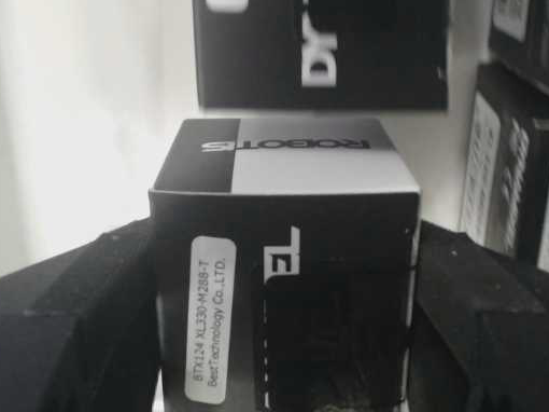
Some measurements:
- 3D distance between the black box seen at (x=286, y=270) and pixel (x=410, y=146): 82 millimetres.
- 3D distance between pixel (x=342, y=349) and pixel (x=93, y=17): 110 millimetres.
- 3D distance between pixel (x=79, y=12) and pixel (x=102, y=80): 18 millimetres.
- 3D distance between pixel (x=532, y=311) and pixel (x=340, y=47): 59 millimetres.
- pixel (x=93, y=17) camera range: 183 millimetres.
